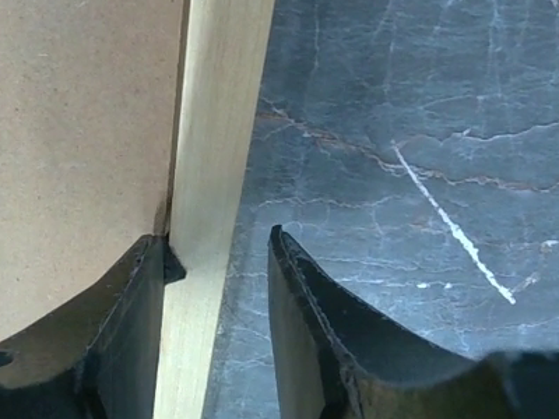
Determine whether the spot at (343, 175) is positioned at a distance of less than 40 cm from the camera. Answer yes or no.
yes
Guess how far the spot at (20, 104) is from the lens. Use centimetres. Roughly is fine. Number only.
13
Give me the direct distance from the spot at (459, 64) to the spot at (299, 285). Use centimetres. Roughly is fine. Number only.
6
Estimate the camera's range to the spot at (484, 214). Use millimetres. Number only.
161
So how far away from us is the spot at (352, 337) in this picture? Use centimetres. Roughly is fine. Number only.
8
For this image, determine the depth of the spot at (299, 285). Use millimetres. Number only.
106
